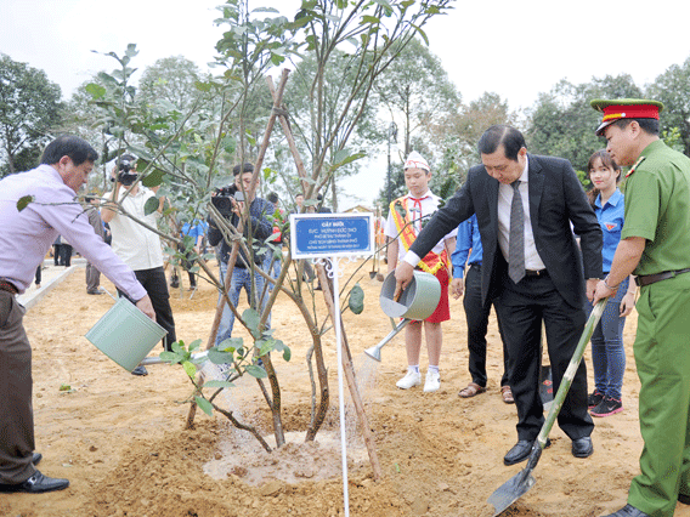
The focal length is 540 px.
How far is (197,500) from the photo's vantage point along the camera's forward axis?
8.29 ft

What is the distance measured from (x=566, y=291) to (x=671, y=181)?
2.71 feet

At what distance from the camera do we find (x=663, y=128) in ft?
104

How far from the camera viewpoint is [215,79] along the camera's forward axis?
92.7 inches

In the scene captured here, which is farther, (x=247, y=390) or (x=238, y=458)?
(x=247, y=390)

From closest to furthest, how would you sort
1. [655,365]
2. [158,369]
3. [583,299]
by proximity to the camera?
[655,365], [583,299], [158,369]

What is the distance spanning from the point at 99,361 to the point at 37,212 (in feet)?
11.6

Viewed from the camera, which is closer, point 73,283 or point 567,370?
point 567,370

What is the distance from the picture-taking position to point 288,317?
8161 mm

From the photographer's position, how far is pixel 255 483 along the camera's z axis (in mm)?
2723

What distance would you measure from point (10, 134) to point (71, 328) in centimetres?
994

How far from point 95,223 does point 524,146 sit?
17.9 feet

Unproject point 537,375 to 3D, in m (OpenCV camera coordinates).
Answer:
(1.10, 0.67, 3.09)

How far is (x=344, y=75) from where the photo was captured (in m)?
2.63

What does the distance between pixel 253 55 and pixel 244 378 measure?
8.77ft

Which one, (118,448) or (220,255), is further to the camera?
(220,255)

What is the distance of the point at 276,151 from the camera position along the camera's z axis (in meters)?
2.85

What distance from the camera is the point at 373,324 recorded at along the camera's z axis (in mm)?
7455

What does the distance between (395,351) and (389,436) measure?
2.54 m

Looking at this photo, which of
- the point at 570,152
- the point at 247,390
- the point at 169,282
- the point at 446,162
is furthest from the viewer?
the point at 570,152

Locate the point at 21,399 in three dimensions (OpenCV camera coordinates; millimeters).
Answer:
(-1616, 707, 2711)

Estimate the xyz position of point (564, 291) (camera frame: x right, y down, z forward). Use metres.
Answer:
(1.17, 0.18, 2.88)

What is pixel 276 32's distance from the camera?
232 cm
